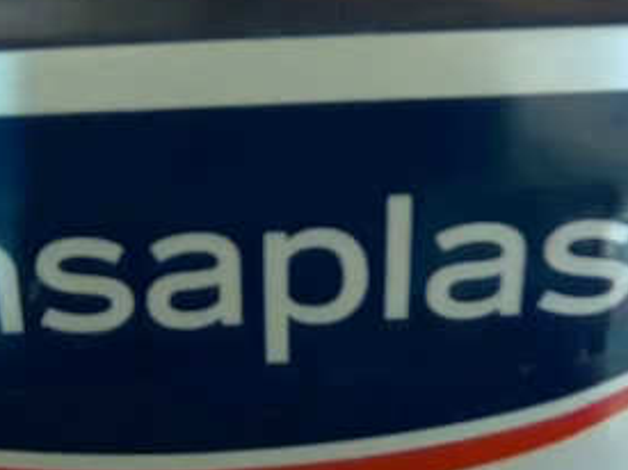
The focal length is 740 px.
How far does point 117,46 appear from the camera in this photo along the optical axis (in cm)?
3.9

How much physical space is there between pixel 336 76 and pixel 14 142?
1.9 cm

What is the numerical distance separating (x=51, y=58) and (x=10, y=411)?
2.3 cm

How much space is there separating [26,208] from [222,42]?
0.049 feet

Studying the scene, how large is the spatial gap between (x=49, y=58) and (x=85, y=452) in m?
0.026

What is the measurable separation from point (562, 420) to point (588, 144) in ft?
0.065

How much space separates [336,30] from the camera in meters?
0.042

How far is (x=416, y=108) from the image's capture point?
43mm

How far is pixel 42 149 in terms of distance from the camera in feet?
0.133

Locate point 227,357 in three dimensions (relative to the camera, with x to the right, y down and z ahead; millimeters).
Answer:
(-6, 8, 46)

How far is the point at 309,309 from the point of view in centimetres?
4.6

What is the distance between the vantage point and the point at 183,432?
4.8 centimetres

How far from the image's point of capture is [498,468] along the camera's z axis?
0.054 meters

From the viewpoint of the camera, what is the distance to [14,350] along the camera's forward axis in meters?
0.045

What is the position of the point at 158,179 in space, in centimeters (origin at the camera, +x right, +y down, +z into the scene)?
(-0.9, -0.3, 4.2)

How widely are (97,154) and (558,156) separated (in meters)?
0.027

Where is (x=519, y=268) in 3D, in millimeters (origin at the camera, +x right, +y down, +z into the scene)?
(12, 2, 48)

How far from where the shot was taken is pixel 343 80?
4.2 cm
